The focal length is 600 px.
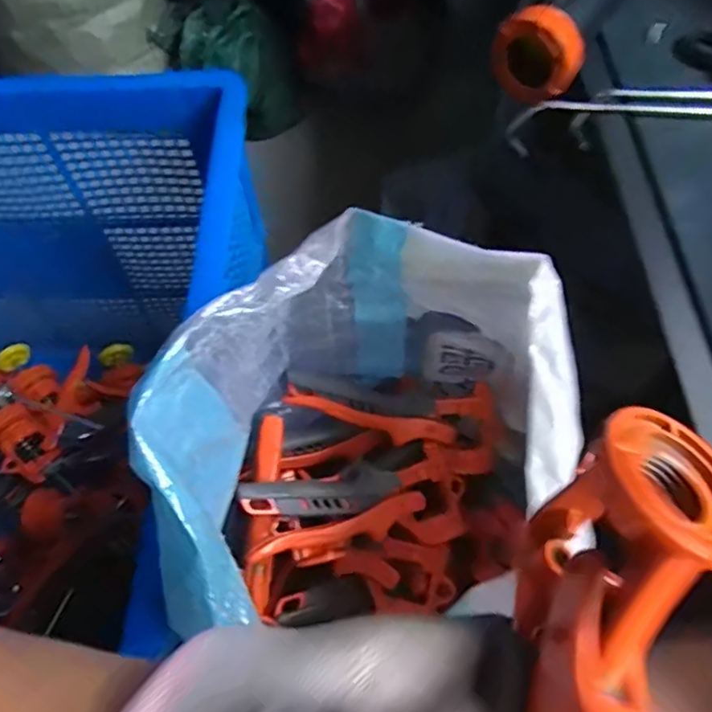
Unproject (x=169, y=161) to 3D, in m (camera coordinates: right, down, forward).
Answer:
(-0.217, -0.226, 0.696)

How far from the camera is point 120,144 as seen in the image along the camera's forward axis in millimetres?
677

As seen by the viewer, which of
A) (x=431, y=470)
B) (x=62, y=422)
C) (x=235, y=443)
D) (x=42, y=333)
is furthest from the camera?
(x=42, y=333)

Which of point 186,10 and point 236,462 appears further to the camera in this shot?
point 186,10

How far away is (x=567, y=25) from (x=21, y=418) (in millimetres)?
756

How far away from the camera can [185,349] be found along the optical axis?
0.334 m

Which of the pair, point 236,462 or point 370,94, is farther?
point 370,94

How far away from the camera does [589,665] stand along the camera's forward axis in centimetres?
14.7

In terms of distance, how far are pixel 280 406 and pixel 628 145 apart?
35.6 centimetres

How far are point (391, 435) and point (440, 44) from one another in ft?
2.800

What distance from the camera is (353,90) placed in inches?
48.54

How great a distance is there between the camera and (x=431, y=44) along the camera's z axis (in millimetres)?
1103

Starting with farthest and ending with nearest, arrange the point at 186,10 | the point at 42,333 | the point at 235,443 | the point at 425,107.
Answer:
the point at 186,10
the point at 425,107
the point at 42,333
the point at 235,443

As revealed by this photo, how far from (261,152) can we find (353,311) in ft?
3.458

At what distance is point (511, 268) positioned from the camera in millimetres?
365

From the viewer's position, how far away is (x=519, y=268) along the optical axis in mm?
363

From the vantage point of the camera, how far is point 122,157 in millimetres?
695

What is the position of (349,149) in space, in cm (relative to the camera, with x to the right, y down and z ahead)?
(-1.4, -43.2, 125.9)

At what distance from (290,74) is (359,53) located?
0.188m

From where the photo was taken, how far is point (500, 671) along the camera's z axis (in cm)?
16.6

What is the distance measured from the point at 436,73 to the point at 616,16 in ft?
2.169

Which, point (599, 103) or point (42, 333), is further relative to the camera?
point (42, 333)

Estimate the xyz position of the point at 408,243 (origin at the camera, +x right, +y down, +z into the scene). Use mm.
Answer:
(34, -73, 390)
